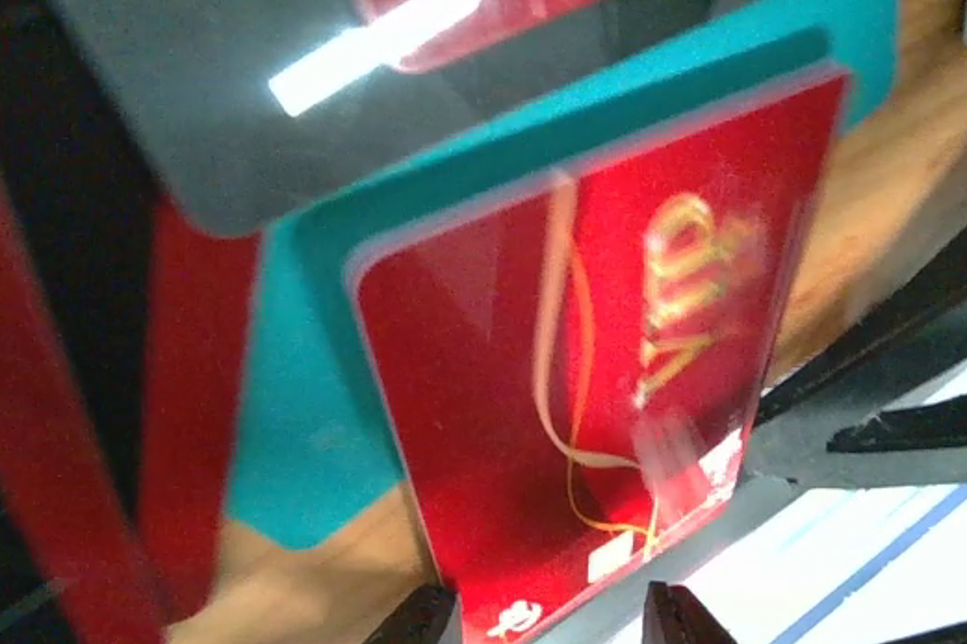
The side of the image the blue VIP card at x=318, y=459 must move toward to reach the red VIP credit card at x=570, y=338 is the right.
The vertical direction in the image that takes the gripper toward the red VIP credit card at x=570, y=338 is up.
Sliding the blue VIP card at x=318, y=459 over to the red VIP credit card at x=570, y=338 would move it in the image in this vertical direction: up.
